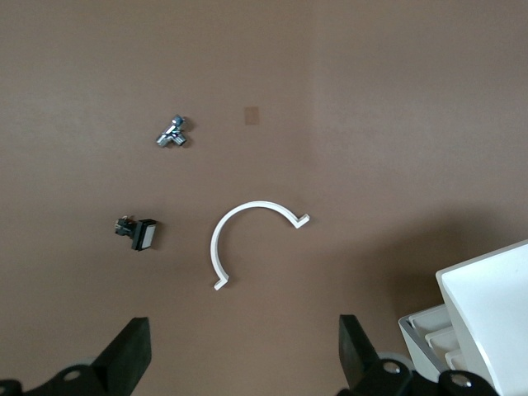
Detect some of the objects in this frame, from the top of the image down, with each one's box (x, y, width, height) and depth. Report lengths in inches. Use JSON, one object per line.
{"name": "white curved plastic part", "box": [210, 201, 99, 89], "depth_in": 20.8}
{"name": "black electrical connector", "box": [115, 216, 42, 35], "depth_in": 20.5}

